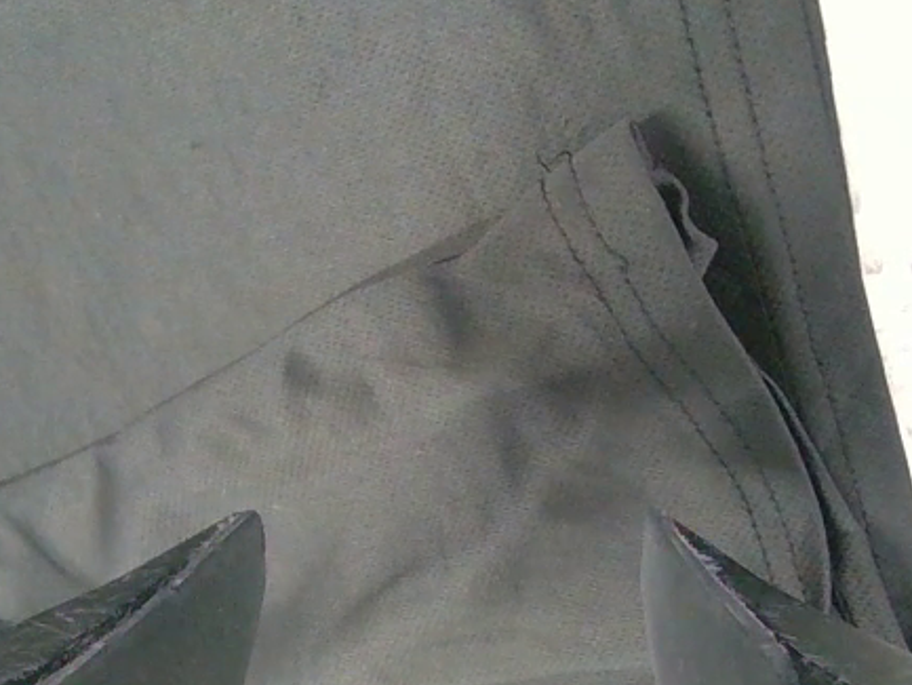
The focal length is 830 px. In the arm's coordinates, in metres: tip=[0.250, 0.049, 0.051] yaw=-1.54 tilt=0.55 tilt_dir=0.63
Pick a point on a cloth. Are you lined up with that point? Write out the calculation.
Cloth: at (104, 169)
Where the gripper would land: (518, 438)
Gap right in the image ≈ -0.100 m
Gap up in the image ≈ 0.055 m
Image right, in the arm's axes = (cos(yaw), sin(yaw)) = (cos(-1.54), sin(-1.54)) = (0.031, -1.000)
Image up, in the arm's axes = (-sin(yaw), cos(yaw)) = (1.000, 0.031)
Move = gap right · image right + gap up · image up = -0.100 · (0.031, -1.000) + 0.055 · (1.000, 0.031) = (0.052, 0.102) m
Goal = tip + move = (0.250, 0.049) + (0.052, 0.102) = (0.302, 0.151) m
Length of the move = √(0.052² + 0.102²) = 0.114 m
Lined up (within 0.02 m)? 0.114 ≥ 0.02, so no
